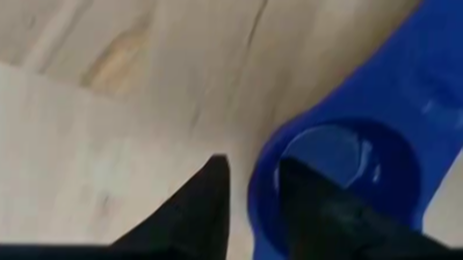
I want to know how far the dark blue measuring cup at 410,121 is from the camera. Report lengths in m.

Looks like 0.108 m.

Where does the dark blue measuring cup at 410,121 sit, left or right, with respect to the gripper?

Confirmed: right.

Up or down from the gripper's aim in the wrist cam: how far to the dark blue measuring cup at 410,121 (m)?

Around 0.016 m up, I think.

